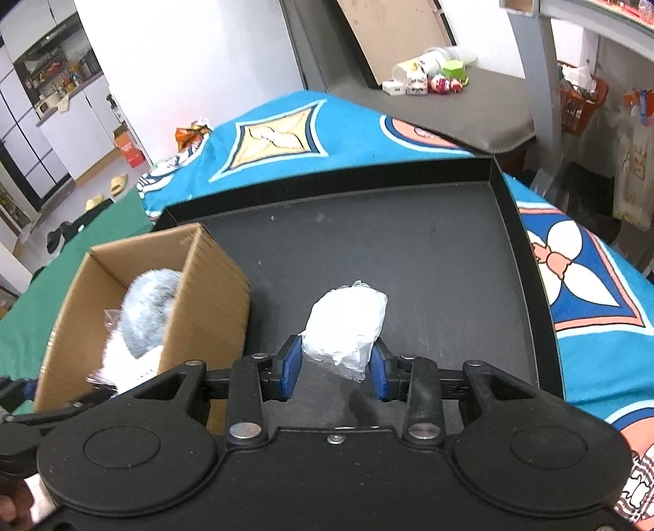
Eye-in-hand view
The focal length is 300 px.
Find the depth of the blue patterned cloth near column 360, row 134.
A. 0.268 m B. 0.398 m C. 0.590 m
B
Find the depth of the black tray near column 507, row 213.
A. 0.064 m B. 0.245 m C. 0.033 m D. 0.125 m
B
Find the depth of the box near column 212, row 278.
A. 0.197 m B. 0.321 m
A
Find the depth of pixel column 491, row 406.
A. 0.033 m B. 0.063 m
B
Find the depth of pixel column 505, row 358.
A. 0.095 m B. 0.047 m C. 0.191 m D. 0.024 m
C
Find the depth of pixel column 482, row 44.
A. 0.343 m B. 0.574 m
B
